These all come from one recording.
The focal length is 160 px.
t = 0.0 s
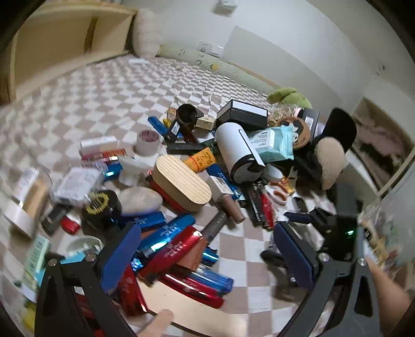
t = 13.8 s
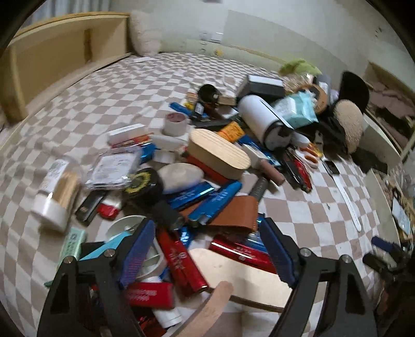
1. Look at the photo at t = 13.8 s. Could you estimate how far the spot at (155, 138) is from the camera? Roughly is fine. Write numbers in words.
Nineteen centimetres
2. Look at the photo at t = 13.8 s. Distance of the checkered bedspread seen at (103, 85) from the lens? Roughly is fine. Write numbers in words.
Thirty-five centimetres
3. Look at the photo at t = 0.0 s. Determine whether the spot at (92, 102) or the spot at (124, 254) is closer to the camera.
The spot at (124, 254)
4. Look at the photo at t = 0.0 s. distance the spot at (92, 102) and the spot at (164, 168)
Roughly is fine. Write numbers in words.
Twenty-nine centimetres
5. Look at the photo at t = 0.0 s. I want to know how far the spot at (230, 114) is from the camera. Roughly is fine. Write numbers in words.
Thirty-one centimetres
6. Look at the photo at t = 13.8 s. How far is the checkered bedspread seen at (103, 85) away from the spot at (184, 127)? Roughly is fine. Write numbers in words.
Thirty-five centimetres
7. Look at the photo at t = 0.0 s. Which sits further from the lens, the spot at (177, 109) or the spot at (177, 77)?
The spot at (177, 77)
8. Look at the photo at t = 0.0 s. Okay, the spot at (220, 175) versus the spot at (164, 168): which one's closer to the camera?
The spot at (164, 168)
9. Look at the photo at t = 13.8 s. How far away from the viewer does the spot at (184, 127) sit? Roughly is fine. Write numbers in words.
Twenty-seven centimetres
